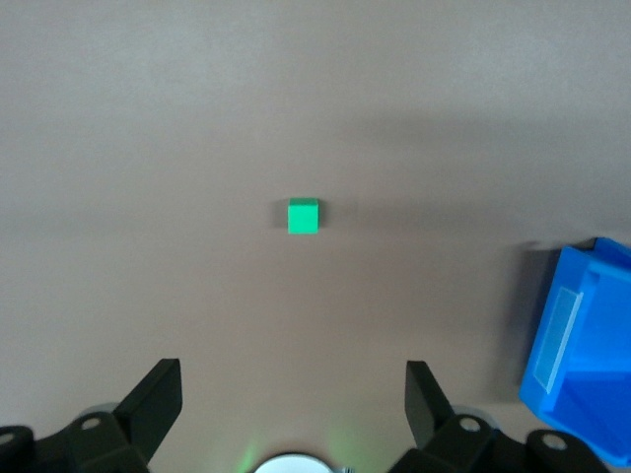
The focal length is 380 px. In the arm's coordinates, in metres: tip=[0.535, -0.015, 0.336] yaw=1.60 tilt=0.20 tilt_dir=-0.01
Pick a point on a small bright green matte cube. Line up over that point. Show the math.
Small bright green matte cube: pixel (303, 207)
Spot straight below the gripper: (311, 220)
Offset right in the picture: about -0.010 m
Offset up in the picture: about 0.016 m
Picture right, in the arm's axes = (cos(yaw), sin(yaw)) = (cos(1.60), sin(1.60)) = (-0.029, 1.000)
Picture up, in the arm's axes = (-sin(yaw), cos(yaw)) = (-1.000, -0.029)
Move = offset right * picture right + offset up * picture up = -0.010 * (-0.029, 1.000) + 0.016 * (-1.000, -0.029) = (-0.016, -0.010) m
New position = tip + move = (0.535, -0.015) + (-0.016, -0.010) = (0.519, -0.025) m
Distance to move = sqrt((-0.016)^2 + (-0.010)^2) = 0.019 m
Lined up already (within 0.02 m)? 0.019 < 0.02, so yes
